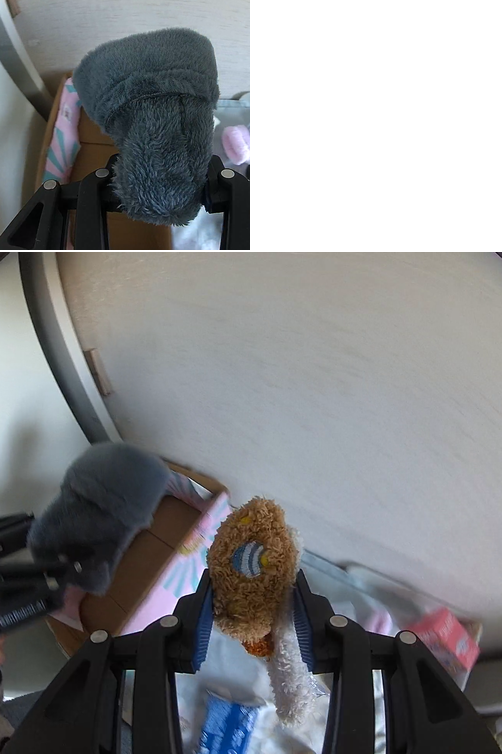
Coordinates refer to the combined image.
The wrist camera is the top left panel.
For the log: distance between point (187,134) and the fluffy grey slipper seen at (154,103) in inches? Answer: 0.7 in
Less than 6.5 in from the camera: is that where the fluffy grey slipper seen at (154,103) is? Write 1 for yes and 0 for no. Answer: 1
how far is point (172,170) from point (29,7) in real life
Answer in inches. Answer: 8.9 in
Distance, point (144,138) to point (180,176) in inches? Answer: 0.8 in
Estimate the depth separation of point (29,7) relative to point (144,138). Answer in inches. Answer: 3.4 in
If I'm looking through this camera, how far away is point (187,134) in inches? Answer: 2.7 in
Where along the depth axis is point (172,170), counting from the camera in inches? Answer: 2.7 in
